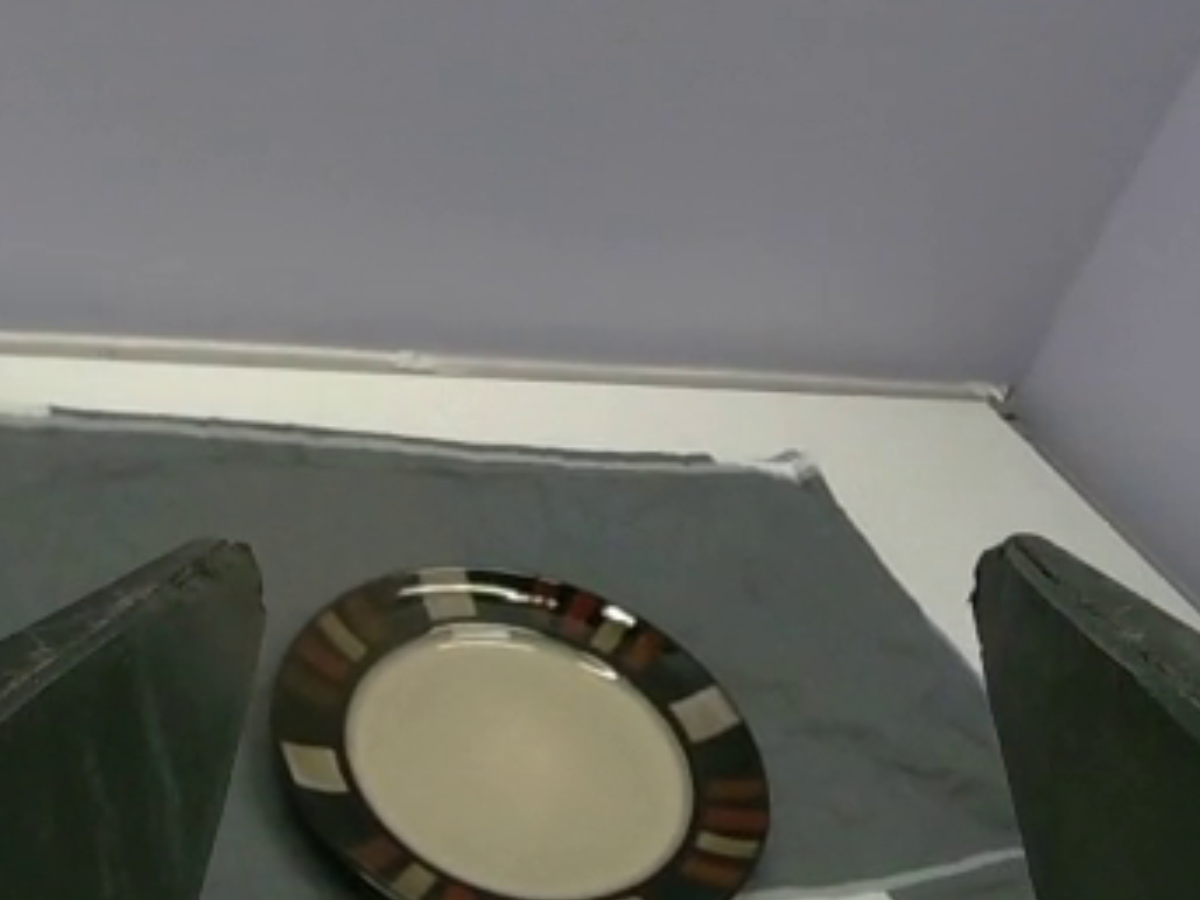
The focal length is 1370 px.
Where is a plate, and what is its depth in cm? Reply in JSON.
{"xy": [509, 751], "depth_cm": 60.3}
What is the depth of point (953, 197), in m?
1.01
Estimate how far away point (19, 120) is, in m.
0.69
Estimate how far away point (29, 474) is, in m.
0.64
